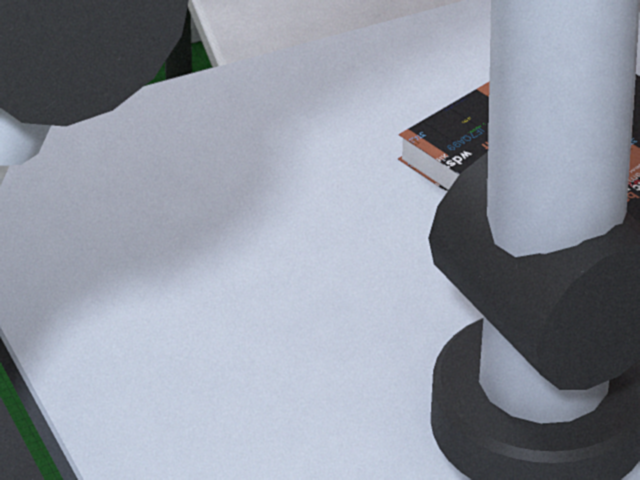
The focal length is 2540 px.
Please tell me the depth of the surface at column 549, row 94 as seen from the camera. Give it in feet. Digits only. 3.7
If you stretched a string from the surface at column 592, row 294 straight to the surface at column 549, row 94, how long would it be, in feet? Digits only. 0.4
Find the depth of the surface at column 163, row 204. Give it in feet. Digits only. 4.8
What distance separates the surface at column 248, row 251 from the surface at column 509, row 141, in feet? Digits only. 1.0
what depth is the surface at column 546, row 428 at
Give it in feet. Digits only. 4.2
